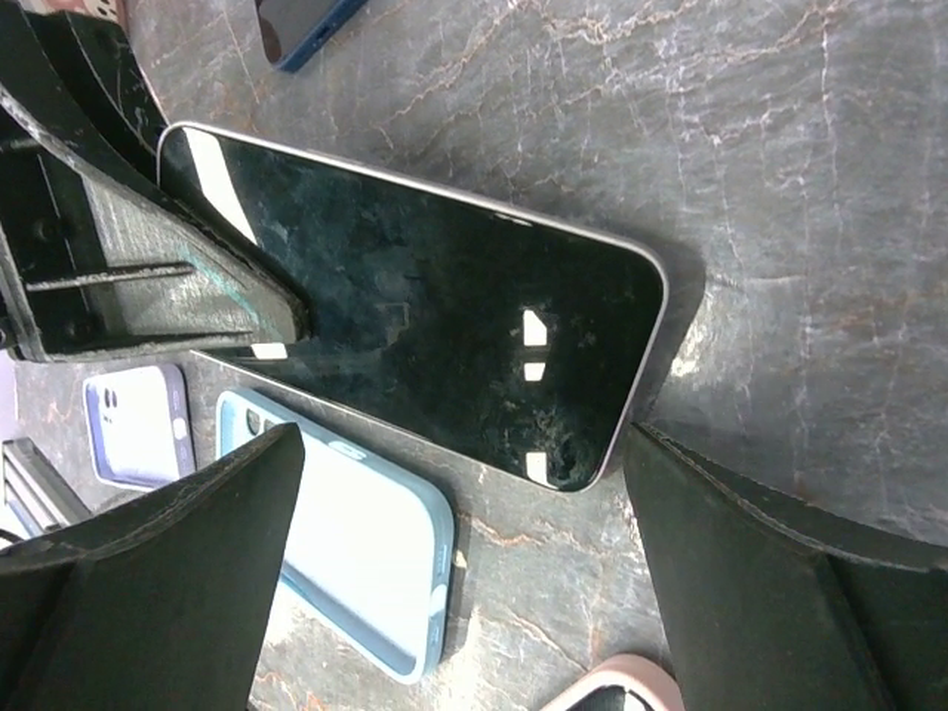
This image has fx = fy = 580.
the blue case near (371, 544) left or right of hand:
left
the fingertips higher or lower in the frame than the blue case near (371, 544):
higher
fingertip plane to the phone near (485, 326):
22 mm
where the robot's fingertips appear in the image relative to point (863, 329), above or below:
below
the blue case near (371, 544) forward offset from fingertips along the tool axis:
10 mm
